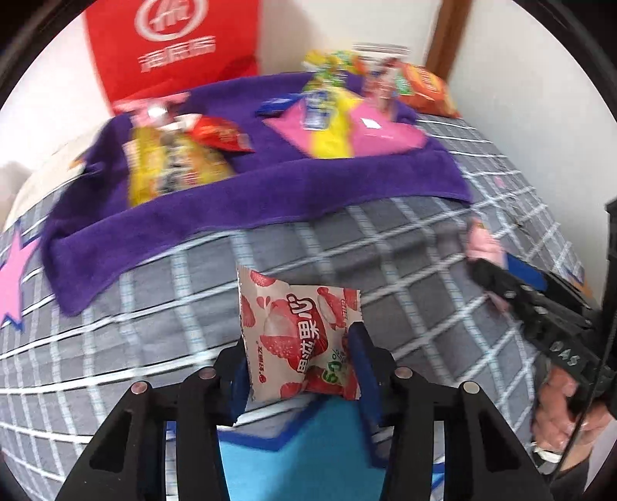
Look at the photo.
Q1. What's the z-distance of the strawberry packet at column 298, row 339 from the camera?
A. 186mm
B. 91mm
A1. B

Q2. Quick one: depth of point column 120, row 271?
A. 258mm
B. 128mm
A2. B

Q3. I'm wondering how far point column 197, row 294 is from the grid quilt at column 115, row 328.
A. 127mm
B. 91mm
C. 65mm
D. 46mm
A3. C

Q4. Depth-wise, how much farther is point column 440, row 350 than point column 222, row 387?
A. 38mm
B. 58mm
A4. B

